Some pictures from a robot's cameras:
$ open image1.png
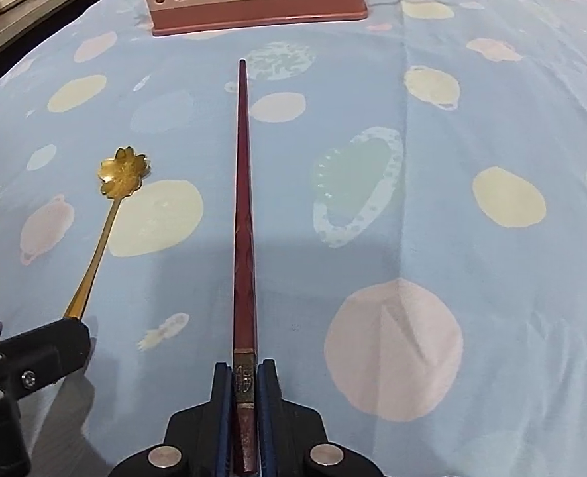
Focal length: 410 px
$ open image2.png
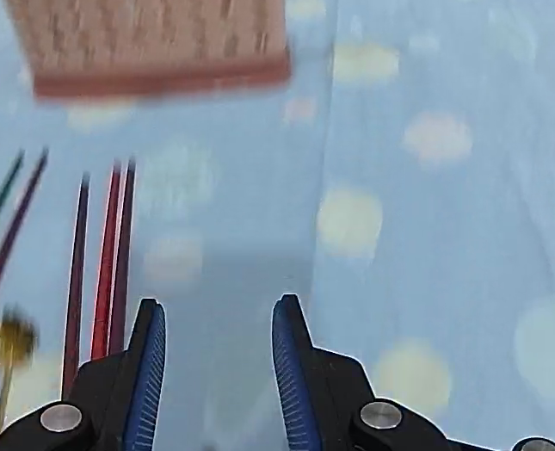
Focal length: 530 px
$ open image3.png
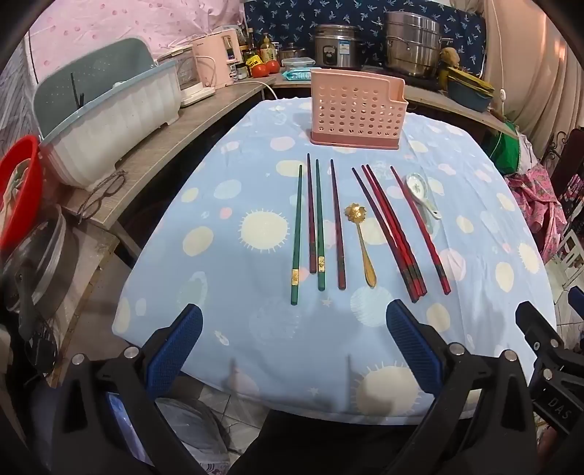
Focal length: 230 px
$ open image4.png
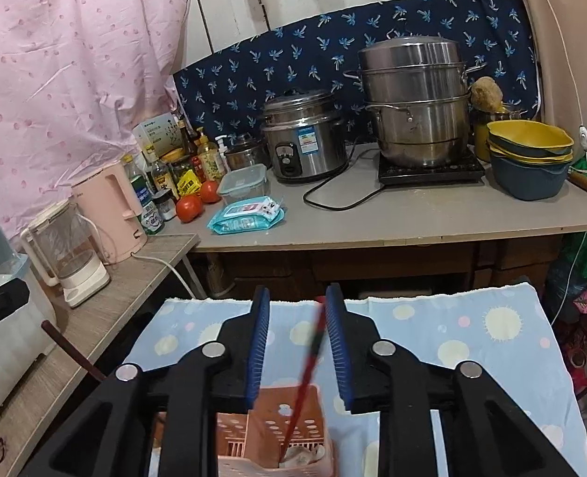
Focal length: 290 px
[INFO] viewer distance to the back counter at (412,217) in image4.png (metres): 0.579
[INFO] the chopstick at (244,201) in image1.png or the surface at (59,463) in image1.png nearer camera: surface at (59,463) in image1.png
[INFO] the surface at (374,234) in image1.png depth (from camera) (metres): 0.155
